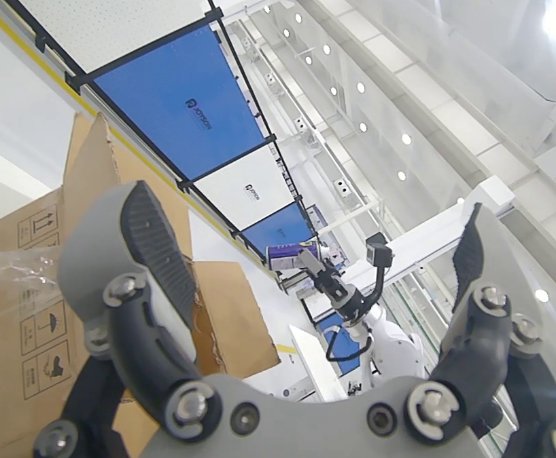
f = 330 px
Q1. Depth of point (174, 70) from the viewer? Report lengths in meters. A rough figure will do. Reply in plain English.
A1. The camera is separated from point (174, 70) by 2.5m.

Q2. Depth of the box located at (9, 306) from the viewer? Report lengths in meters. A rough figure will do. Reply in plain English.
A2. The camera is separated from the box located at (9, 306) by 0.3m.

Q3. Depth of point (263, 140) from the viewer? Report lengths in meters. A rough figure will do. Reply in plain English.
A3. The camera is separated from point (263, 140) by 3.6m.

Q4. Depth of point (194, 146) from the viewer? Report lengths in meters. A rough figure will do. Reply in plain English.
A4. The camera is separated from point (194, 146) by 3.3m.

